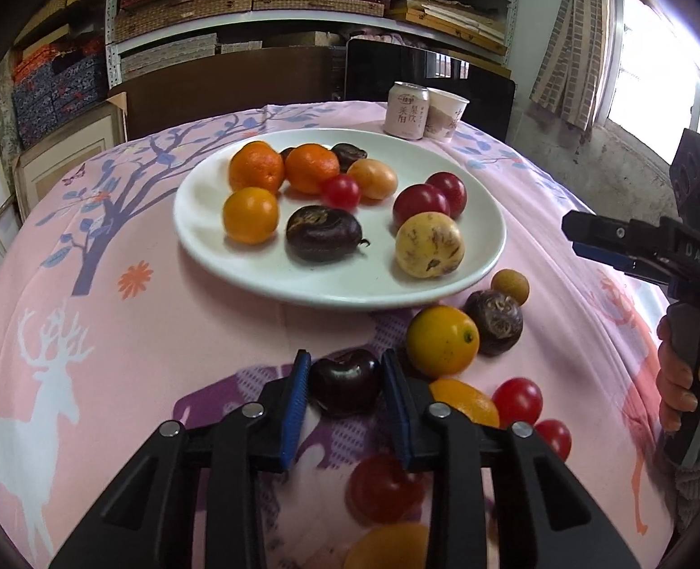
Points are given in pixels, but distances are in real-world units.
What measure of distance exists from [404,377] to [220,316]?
0.348 ft

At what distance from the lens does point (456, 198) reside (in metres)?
0.199

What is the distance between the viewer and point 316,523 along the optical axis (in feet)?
0.270

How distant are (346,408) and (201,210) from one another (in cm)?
16.6

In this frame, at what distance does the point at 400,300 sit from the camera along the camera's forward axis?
118mm

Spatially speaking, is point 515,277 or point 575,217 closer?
point 575,217

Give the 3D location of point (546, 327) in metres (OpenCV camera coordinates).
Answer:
(0.143, 0.030, 0.163)

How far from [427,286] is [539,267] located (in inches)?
5.27

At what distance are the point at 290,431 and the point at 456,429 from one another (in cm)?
4.9

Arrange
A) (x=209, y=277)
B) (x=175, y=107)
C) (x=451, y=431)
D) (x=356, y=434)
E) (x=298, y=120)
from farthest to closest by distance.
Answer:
(x=175, y=107), (x=298, y=120), (x=209, y=277), (x=356, y=434), (x=451, y=431)

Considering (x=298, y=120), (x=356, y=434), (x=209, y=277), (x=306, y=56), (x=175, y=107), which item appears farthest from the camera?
(x=306, y=56)

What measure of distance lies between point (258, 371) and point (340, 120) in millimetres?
423

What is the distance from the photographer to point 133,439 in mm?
88

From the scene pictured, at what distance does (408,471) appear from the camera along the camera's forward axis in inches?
2.52

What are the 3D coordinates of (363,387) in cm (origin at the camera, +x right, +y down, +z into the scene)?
(0.6, 4.3, 10.9)

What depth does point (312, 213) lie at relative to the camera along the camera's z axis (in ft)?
0.554

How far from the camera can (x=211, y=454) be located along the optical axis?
0.204 feet

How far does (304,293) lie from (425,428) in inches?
2.78

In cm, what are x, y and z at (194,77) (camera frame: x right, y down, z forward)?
(-55.2, -75.0, 67.0)

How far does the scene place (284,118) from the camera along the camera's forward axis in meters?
0.393

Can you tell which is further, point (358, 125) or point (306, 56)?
point (306, 56)

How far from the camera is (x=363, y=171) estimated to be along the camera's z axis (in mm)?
204

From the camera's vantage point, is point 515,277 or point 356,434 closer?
point 356,434
